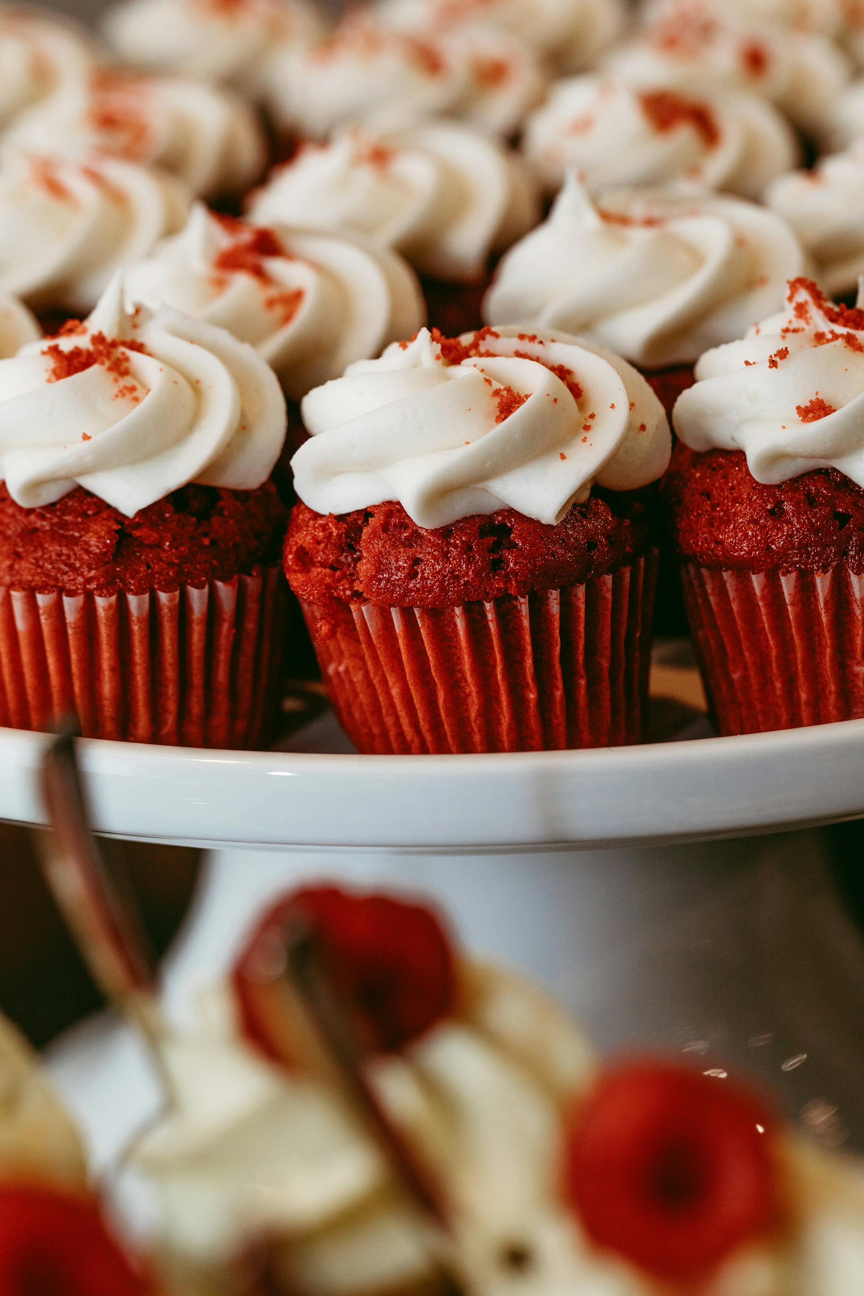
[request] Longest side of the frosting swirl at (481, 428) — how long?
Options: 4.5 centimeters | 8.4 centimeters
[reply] 4.5 centimeters
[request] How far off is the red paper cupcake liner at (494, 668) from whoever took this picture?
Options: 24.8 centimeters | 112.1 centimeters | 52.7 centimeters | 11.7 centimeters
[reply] 24.8 centimeters
